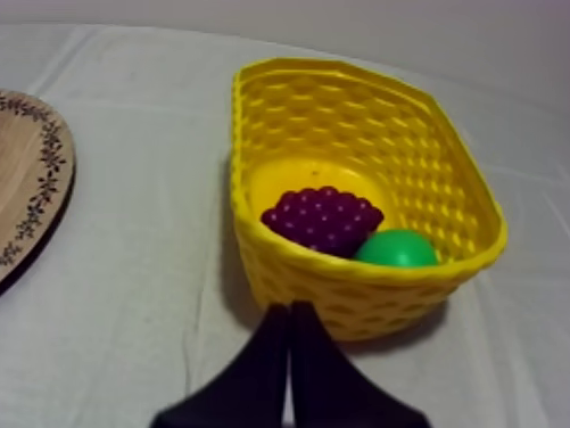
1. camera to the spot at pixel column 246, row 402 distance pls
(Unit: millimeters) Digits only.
70
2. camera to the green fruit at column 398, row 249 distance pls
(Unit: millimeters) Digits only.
282
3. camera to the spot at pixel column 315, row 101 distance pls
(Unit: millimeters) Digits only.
379
